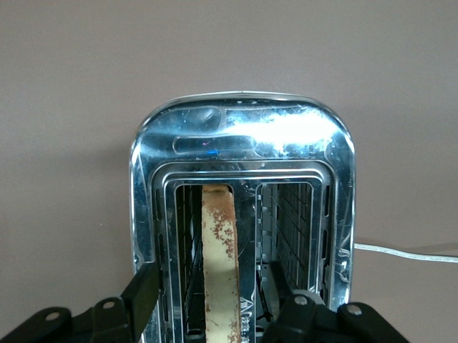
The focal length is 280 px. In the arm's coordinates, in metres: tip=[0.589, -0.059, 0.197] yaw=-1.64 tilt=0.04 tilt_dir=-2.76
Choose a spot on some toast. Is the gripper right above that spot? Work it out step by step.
Toast: pixel (215, 303)
Where the gripper would land: (212, 273)
Error right in the picture ≈ 0.002 m
Error up in the picture ≈ -0.006 m
Picture right, in the arm's axes = (cos(yaw), sin(yaw)) = (cos(-1.64), sin(-1.64)) = (-0.069, -0.998)
Picture up, in the arm's axes = (-sin(yaw), cos(yaw)) = (0.998, -0.069)
Move = error right * picture right + error up * picture up = 0.002 * (-0.069, -0.998) + (-0.006) * (0.998, -0.069) = (-0.006, -0.002) m
Goal = tip + move = (0.589, -0.059) + (-0.006, -0.002) = (0.583, -0.061) m
Length of the move = sqrt((-0.006)^2 + (-0.002)^2) = 0.006 m
Lined up (within 0.02 m)? 0.006 < 0.02, so yes
